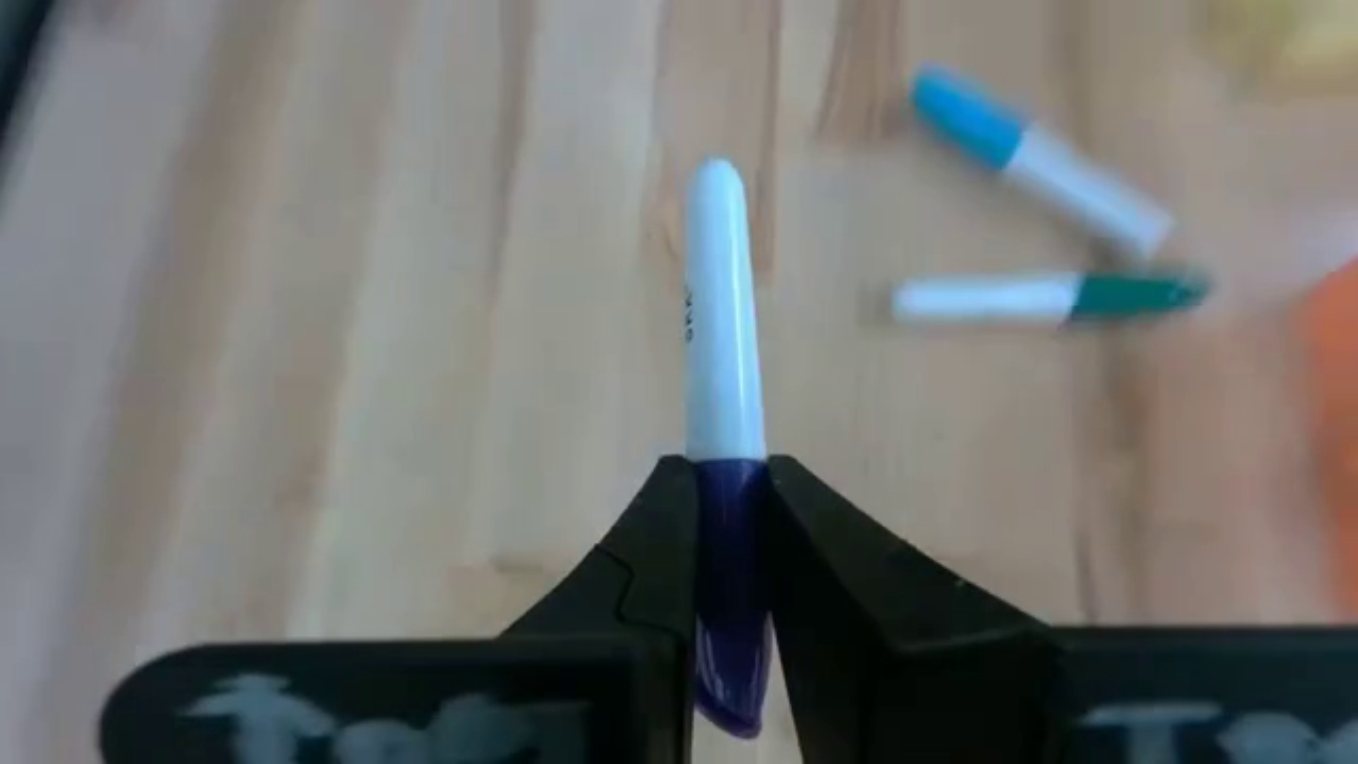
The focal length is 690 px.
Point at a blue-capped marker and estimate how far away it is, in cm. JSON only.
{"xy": [1038, 162], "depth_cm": 21.5}
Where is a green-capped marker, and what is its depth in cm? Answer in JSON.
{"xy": [1055, 298], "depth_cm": 20.0}
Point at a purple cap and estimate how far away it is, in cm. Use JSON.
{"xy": [730, 552], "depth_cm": 9.4}
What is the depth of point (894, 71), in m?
0.23
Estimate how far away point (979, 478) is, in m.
0.20
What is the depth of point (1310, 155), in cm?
21.7
